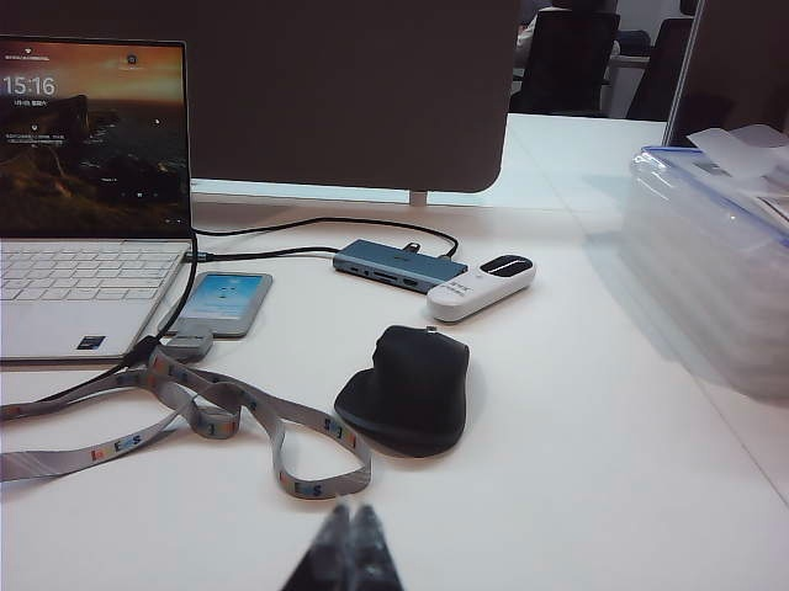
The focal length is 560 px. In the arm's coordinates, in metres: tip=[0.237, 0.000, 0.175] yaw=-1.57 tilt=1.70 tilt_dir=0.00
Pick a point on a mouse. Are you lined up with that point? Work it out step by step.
Mouse: at (407, 388)
Spot straight below the gripper: below the image
Gap right in the image ~ 0.008 m
Gap up in the image ~ 0.209 m
Image right, in the arm's axes = (cos(yaw), sin(yaw)) = (cos(-1.57), sin(-1.57)) = (0.001, -1.000)
Image up, in the arm's axes = (-sin(yaw), cos(yaw)) = (1.000, 0.001)
Move = gap right * image right + gap up * image up = 0.008 * (0.001, -1.000) + 0.209 * (1.000, 0.001) = (0.209, -0.008) m
Target = tip + move = (0.237, 0.000) + (0.209, -0.008) = (0.446, -0.008) m
Length of the move = sqrt(0.209**2 + (-0.008)**2) = 0.209 m
Lined up (within 0.02 m)? 0.209 >= 0.02, so no
